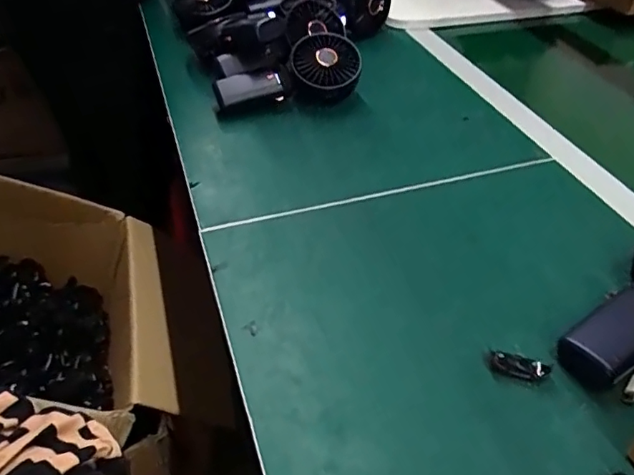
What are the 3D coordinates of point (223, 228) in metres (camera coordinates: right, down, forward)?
(-0.091, -0.009, 0.511)

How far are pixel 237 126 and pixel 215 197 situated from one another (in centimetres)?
15.1

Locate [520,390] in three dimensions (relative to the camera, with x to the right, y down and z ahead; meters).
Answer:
(0.144, 0.108, 0.371)

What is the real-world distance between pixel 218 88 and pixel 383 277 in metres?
0.37

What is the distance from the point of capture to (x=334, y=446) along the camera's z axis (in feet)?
1.12

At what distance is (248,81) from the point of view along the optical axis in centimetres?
67.9

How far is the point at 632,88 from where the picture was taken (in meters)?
1.03

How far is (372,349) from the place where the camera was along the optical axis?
15.59 inches

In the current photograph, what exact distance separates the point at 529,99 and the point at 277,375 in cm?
105.0

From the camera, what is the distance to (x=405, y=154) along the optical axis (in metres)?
0.60

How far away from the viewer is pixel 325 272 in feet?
1.51

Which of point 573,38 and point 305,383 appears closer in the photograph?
point 305,383

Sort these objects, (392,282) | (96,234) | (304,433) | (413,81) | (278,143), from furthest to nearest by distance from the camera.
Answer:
1. (96,234)
2. (413,81)
3. (278,143)
4. (392,282)
5. (304,433)

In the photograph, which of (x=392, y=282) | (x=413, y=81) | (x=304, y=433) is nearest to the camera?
(x=304, y=433)

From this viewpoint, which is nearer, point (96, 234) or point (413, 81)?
point (413, 81)

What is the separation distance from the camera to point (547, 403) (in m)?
0.37

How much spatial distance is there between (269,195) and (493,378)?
284 mm

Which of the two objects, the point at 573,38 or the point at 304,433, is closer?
the point at 304,433

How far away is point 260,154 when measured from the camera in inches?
24.50

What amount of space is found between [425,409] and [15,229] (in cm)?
91.7

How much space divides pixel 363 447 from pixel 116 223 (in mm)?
768

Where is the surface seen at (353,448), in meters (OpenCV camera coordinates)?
(0.024, 0.138, 0.343)

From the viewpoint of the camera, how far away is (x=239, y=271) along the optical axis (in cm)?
46.6
